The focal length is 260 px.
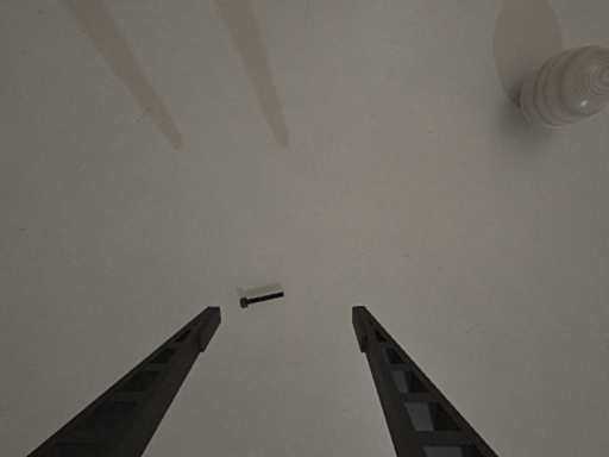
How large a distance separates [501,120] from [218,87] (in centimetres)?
18.0

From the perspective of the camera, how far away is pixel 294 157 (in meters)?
0.17

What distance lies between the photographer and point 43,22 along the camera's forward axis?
0.15m

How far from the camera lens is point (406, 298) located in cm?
18.8

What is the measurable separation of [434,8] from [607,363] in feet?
0.94

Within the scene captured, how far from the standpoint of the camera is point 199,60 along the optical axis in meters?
0.16

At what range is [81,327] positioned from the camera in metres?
0.19

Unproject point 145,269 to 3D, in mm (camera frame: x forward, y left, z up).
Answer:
(184, 114, -29)

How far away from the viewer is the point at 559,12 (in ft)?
0.49

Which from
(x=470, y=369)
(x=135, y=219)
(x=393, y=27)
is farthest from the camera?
(x=470, y=369)

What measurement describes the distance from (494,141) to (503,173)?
22 millimetres

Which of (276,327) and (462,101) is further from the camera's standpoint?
(276,327)

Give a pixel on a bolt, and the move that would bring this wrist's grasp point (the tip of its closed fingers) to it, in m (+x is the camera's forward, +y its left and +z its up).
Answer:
[259, 299], offset (0.065, 0.023, -0.011)

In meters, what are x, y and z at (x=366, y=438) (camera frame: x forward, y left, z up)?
(0.213, -0.052, -0.175)

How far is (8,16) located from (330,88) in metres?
0.20

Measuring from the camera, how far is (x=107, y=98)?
16.1cm

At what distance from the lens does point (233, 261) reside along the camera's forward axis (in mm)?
182
